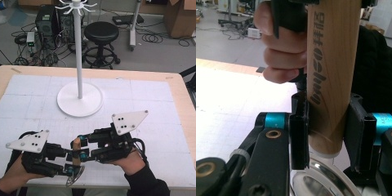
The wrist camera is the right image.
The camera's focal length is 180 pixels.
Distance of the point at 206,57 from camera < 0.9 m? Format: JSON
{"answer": false}
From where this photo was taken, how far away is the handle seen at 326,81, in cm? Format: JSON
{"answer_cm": 8.4}
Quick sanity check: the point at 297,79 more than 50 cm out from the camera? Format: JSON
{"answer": false}
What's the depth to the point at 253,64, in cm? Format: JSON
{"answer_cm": 221.7}
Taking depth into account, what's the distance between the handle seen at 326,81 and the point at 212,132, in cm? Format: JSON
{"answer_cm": 29.3}
